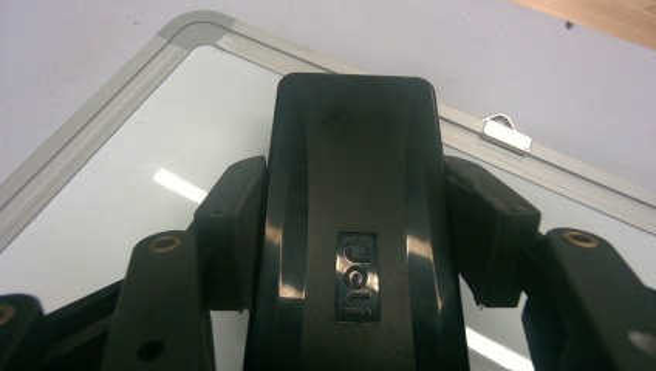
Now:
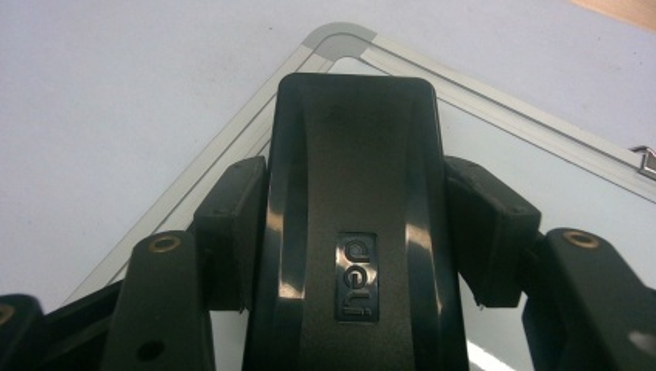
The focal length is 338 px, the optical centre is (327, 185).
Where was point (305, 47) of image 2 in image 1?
[161, 37]
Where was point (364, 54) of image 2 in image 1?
[220, 41]
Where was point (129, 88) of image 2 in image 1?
out of view
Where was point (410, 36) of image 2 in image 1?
[284, 21]
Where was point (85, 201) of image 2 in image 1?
out of view
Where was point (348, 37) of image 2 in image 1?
[206, 25]
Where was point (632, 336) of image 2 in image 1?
on the gripper
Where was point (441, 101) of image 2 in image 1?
hidden
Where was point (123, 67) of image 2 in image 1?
out of view
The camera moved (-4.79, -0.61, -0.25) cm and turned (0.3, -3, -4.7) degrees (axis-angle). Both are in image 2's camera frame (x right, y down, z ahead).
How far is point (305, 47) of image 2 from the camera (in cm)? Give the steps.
Same point in image 1: (161, 37)
Lens distortion: small
Corrected for the turn = (161, 37) rotated by (-0.3, 3, 4.7) degrees = (195, 30)
Parallax in x = 195 - 305 = -110 px
Pixels from centre = 195 - 327 = -132 px
Depth = (focal length * move right - pixels from centre * move ahead) / parallax = (338 * (-4.79) - (-132) * (-0.25)) / (-110) = (-1619.02 - 33) / (-110) = -1652.02 / (-110) = 15.0 cm
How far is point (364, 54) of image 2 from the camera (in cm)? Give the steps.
Same point in image 1: (220, 41)
Lens distortion: small
Corrected for the turn = (220, 41) rotated by (-0.3, 3, 4.7) degrees = (251, 38)
Parallax in x = 251 - 364 = -113 px
Pixels from centre = 251 - 327 = -76 px
Depth = (focal length * move right - pixels from centre * move ahead) / parallax = (338 * (-4.79) - (-76) * (-0.25)) / (-113) = (-1619.02 - 19) / (-113) = -1638.02 / (-113) = 14.5 cm
